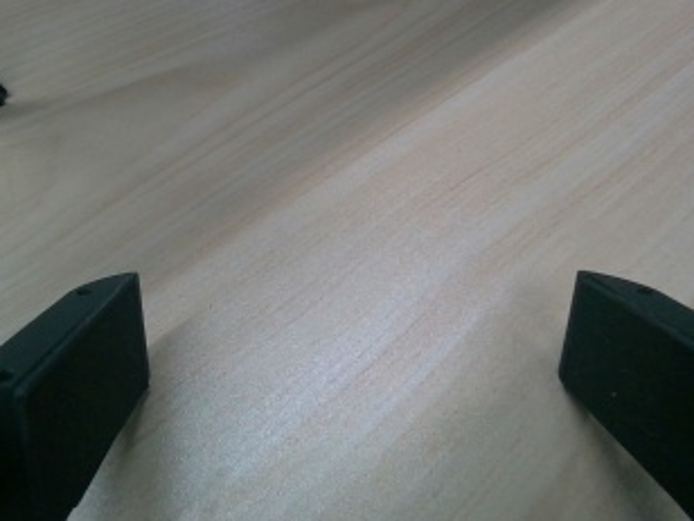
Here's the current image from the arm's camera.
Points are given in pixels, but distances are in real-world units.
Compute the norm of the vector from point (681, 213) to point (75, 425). 7.4 inches
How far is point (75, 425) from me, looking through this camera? 2.7 inches
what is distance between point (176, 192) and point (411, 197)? 3.2 inches
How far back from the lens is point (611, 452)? 4.2 inches
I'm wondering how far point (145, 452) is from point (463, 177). 5.2 inches
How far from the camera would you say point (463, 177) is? 6.9 inches
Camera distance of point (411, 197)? 6.7 inches
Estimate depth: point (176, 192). 6.5 inches
